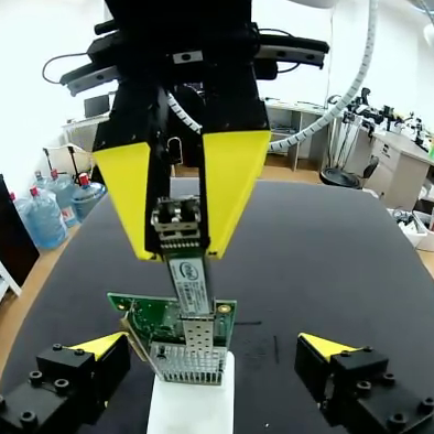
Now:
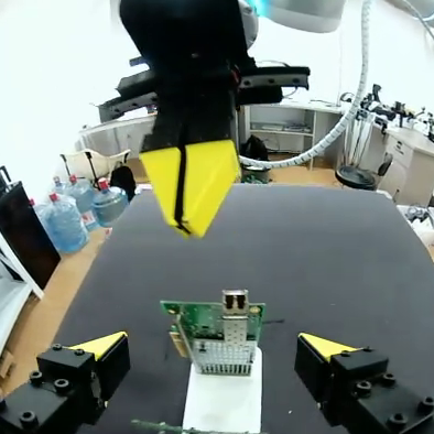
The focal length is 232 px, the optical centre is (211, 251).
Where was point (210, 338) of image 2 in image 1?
[171, 342]
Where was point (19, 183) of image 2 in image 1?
[0, 176]
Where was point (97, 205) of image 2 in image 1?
[77, 201]
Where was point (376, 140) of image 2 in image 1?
[362, 143]
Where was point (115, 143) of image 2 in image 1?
hidden
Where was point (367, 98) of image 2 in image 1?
[355, 101]
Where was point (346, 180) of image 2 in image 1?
[331, 181]
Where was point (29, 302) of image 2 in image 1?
[6, 299]
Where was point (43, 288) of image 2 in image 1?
[21, 284]
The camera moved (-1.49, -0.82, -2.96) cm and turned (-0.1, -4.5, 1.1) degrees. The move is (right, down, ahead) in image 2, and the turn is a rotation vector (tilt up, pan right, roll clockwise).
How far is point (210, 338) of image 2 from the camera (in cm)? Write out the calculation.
In image 1: (171, 342)
Lens distortion: too large to triangulate
Depth ≈ 16.9 cm
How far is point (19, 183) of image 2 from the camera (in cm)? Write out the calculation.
In image 1: (0, 176)
Lens distortion: too large to triangulate
Depth ≈ 108.6 cm
